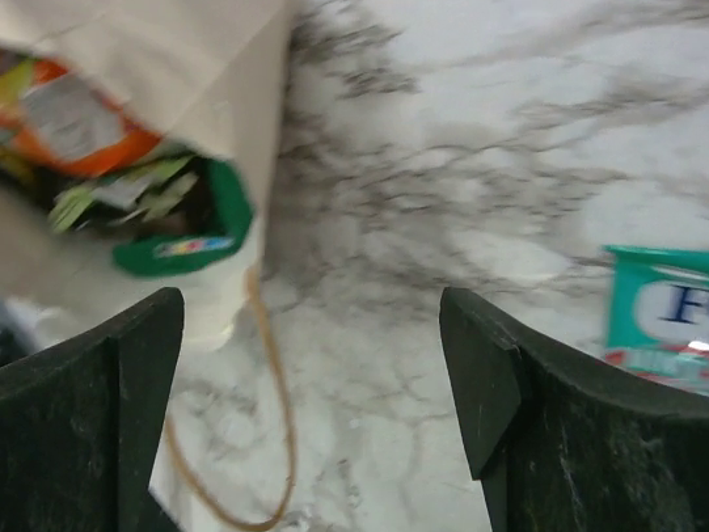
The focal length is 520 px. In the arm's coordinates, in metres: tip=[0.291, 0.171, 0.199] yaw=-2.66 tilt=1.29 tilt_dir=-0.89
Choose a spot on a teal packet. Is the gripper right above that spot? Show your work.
Teal packet: pixel (680, 307)
Where the gripper would land: (501, 353)
Gap right in the image ≈ 0.091 m
Gap up in the image ≈ 0.014 m
Image right, in the arm's axes = (cos(yaw), sin(yaw)) = (cos(-2.66), sin(-2.66)) = (-0.886, -0.463)
Image up, in the arm's axes = (-sin(yaw), cos(yaw)) = (0.463, -0.886)
Move = gap right · image right + gap up · image up = 0.091 · (-0.886, -0.463) + 0.014 · (0.463, -0.886) = (-0.074, -0.055) m
New position = tip + move = (0.291, 0.171) + (-0.074, -0.055) = (0.217, 0.116) m
Length of the move = √((-0.074)² + (-0.055)²) = 0.092 m
Lined up (within 0.02 m)? 0.092 ≥ 0.02, so no
